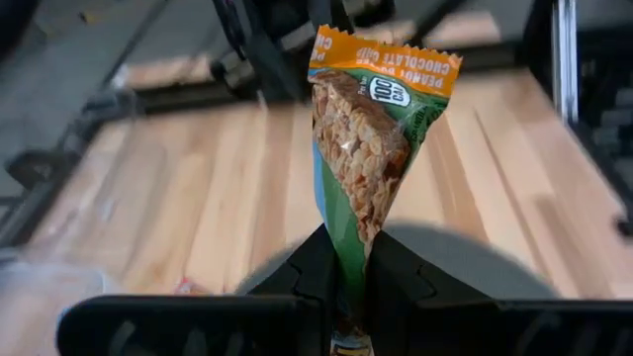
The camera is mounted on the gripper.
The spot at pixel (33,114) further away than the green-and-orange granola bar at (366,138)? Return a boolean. true
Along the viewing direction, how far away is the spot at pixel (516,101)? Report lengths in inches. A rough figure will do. Looks like 17 in.
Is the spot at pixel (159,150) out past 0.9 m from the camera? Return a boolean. false
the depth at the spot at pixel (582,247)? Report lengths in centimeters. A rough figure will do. 31 cm, roughly.
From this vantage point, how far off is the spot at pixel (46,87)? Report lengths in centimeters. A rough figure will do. About 243 cm from the camera.
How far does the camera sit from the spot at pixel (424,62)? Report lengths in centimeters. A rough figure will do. 9 cm or so.
